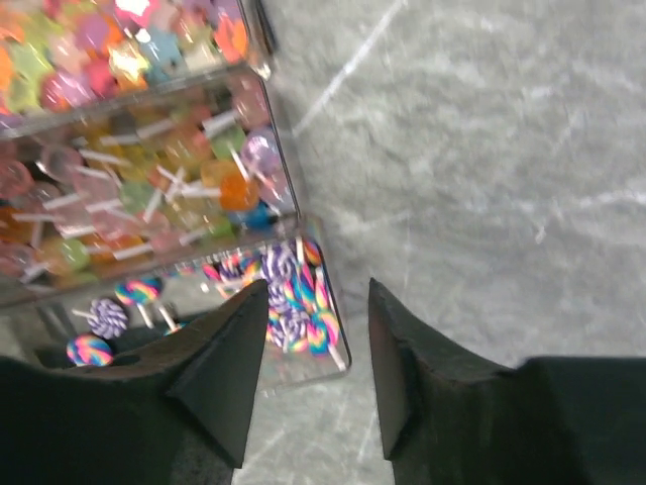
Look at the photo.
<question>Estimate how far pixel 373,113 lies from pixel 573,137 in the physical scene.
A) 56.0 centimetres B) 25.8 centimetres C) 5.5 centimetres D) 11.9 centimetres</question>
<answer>D</answer>
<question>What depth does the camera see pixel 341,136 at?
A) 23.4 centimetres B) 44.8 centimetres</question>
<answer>A</answer>
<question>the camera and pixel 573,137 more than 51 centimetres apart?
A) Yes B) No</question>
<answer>B</answer>
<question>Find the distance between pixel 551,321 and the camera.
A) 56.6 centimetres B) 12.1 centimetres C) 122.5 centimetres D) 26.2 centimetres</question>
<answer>D</answer>
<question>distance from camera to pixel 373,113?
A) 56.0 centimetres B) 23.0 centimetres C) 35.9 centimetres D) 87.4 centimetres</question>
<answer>B</answer>
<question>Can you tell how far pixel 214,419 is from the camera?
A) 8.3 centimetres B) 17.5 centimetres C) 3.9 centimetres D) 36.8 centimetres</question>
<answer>A</answer>
